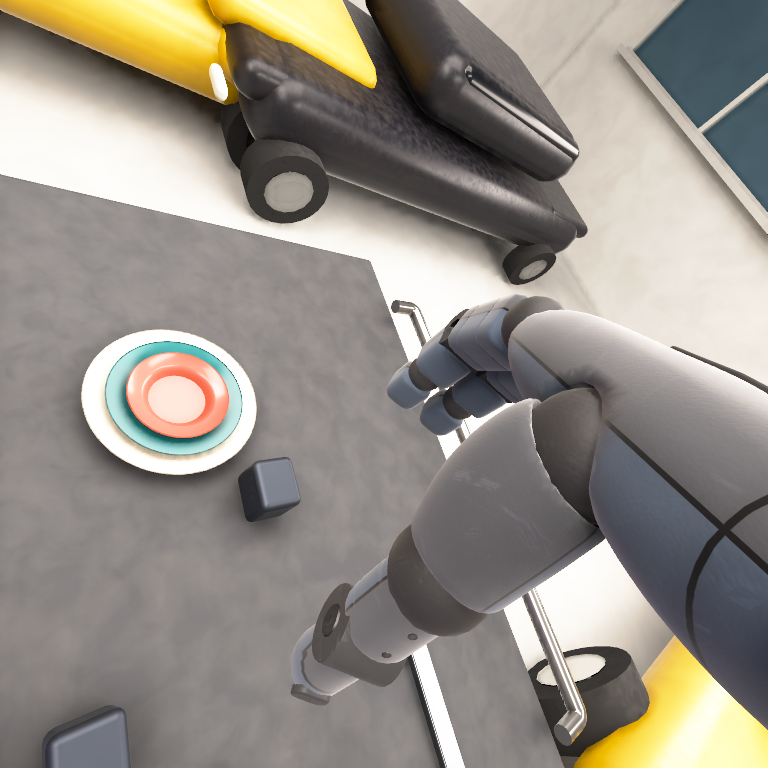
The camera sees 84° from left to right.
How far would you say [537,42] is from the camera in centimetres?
484.9

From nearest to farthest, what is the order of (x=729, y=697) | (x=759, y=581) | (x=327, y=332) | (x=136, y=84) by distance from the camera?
(x=759, y=581)
(x=327, y=332)
(x=729, y=697)
(x=136, y=84)

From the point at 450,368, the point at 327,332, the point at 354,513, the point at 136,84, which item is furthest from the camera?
the point at 136,84

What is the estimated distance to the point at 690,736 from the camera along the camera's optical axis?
4.753ft

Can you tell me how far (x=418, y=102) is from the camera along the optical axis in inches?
93.97

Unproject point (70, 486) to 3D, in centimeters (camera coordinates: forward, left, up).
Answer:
(42.2, 31.0, -10.1)

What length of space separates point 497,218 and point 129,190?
2.283 meters

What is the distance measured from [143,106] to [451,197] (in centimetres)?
174.7

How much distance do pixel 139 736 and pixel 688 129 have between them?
5605 mm

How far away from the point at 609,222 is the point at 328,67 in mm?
3881

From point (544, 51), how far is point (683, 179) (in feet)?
7.407

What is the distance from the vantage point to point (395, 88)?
254.9cm

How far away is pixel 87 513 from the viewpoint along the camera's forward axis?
1.379 feet

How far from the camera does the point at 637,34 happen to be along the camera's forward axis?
179.64 inches

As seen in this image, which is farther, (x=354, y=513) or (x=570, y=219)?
(x=570, y=219)

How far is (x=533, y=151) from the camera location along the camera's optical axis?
2.816 metres

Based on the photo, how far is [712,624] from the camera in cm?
4.6

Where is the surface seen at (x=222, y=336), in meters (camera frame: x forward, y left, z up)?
(0.609, 0.230, 0.068)

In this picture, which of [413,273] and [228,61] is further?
[413,273]

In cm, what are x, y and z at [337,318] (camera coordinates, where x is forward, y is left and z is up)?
(77.0, 8.4, 11.8)

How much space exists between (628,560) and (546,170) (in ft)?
11.592

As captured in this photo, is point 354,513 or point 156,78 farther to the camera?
point 156,78

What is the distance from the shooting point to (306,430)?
2.024 ft
